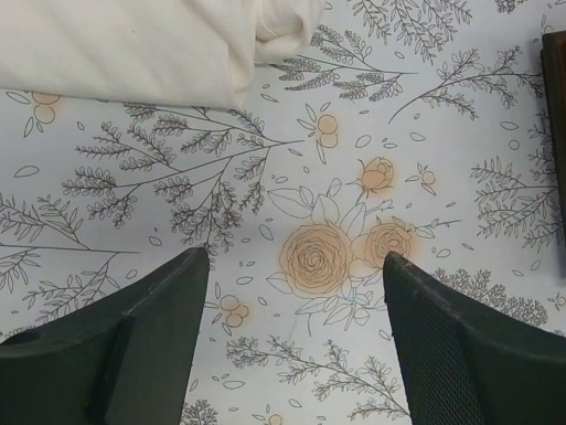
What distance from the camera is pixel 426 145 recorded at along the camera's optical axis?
23.6 centimetres

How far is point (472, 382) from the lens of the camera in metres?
0.07

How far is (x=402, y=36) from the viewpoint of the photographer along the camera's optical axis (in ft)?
0.75

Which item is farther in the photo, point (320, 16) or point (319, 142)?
point (319, 142)

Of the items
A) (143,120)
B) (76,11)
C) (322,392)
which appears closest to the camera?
(76,11)

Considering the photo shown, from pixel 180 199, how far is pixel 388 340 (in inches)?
5.48

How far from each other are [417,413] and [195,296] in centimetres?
7.2

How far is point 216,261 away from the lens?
228 mm

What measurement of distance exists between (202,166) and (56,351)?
0.16 m

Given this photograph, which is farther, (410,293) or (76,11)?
(76,11)

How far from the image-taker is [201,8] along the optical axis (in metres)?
0.19

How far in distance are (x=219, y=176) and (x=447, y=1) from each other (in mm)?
155

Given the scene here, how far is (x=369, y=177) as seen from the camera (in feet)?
0.77

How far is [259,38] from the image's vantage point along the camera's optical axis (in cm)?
20.7

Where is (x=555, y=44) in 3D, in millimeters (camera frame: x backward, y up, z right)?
(-227, 91, 148)

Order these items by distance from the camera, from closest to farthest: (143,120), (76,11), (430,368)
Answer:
(430,368), (76,11), (143,120)

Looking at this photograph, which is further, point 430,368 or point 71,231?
point 71,231

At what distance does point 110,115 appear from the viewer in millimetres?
214

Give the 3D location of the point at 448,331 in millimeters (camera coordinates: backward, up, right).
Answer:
(-83, -23, 32)

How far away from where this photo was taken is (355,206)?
234 millimetres

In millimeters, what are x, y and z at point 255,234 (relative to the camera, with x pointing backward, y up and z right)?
(-229, -12, -14)

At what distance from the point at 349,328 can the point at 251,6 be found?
0.17 metres

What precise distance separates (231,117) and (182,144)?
2.8cm
